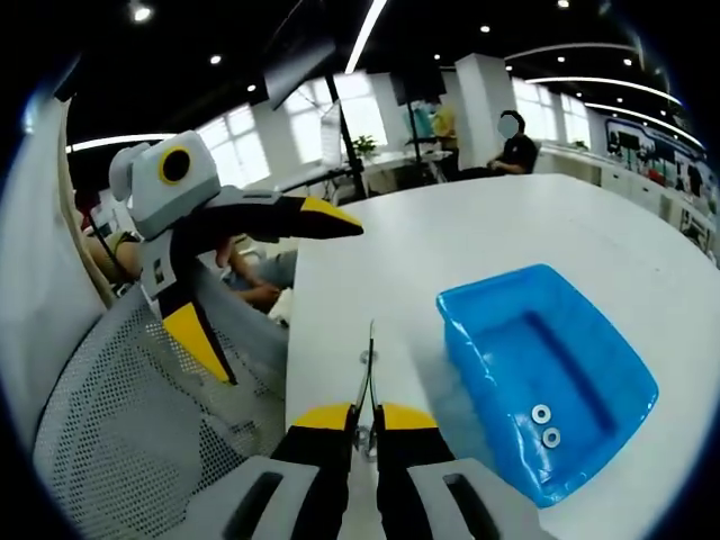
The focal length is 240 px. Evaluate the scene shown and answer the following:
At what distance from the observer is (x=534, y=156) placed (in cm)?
137.0

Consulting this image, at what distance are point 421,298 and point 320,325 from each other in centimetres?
11.9

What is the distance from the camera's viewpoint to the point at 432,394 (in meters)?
0.167

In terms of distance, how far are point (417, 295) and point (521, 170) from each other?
1.942 metres

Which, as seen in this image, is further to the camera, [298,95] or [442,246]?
[298,95]

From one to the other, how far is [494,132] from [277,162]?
3.700m

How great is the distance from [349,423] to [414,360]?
0.129 meters

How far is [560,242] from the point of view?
0.292 metres

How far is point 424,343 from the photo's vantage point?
0.211 metres

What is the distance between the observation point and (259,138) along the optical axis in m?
3.355

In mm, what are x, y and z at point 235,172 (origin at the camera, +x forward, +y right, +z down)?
(3568, -2372, -2152)

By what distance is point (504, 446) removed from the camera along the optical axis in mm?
95

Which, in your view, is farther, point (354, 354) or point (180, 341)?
point (354, 354)

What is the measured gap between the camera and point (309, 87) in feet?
9.513

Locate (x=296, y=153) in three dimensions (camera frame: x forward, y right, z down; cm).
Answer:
(361.9, -119.5, -240.3)

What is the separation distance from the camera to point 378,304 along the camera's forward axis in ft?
0.901

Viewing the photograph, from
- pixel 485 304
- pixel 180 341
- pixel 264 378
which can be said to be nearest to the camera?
pixel 180 341

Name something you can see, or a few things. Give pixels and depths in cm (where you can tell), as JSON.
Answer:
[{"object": "mesh office chair", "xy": [147, 417]}, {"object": "tweezers", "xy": [368, 365]}, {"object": "container", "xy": [478, 326], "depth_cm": 19.7}]
